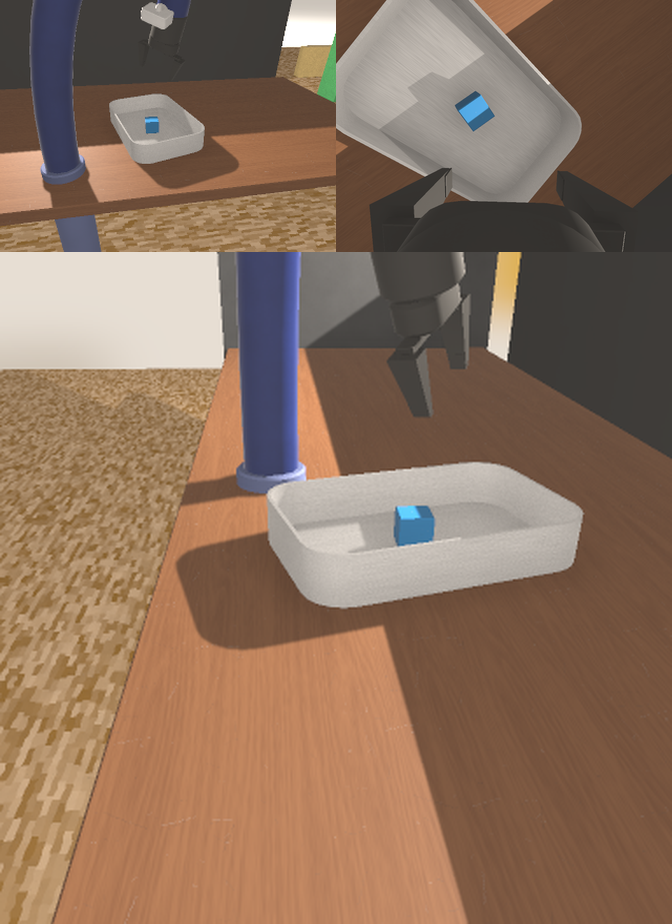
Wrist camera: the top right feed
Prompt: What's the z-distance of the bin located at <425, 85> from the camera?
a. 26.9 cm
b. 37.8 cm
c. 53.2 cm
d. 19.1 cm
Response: a. 26.9 cm

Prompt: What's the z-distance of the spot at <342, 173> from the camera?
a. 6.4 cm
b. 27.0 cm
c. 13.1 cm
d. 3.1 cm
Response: b. 27.0 cm

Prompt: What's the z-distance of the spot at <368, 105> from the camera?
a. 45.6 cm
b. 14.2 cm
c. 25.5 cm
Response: c. 25.5 cm

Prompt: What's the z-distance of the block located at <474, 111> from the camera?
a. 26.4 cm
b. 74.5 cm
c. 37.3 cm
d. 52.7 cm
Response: a. 26.4 cm

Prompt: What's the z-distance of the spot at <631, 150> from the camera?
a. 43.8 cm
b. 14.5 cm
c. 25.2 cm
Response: a. 43.8 cm

